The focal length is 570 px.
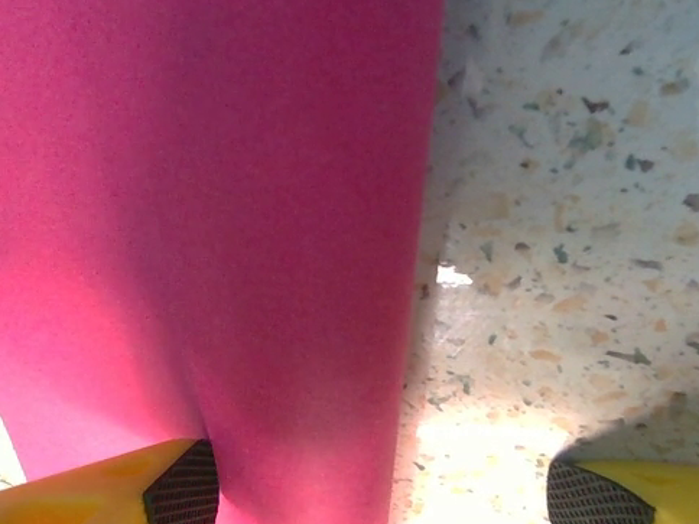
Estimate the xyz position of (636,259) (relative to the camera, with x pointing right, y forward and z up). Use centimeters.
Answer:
(3.4, 6.6, 0.0)

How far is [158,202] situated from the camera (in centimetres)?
8.1

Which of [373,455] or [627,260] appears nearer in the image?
[627,260]

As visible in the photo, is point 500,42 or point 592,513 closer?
point 500,42

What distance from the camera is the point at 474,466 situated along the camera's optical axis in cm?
9.1

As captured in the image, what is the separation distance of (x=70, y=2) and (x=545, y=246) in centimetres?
6.6

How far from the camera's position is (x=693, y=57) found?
0.05m

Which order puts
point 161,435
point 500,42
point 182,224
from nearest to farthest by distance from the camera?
point 500,42 → point 182,224 → point 161,435

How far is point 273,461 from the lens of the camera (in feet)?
0.31

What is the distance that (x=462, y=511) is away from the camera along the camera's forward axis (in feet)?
0.32

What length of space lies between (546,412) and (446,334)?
19 mm

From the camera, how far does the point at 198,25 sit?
0.216 ft

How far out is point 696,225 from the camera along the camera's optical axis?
0.06m

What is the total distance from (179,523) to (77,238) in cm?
4.5

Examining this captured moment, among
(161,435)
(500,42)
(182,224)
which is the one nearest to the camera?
(500,42)

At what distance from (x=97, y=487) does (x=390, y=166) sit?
5.5 centimetres

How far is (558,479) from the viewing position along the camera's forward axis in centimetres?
8.5

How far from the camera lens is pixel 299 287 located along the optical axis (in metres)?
0.08

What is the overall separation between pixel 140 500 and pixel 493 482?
0.05 metres

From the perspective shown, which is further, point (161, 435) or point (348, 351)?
point (161, 435)

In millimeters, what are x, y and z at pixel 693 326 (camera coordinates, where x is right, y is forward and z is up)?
(43, 67, -8)

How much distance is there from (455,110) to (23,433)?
4.51 inches

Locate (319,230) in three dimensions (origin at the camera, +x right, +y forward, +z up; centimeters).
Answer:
(-0.4, 7.3, 0.4)
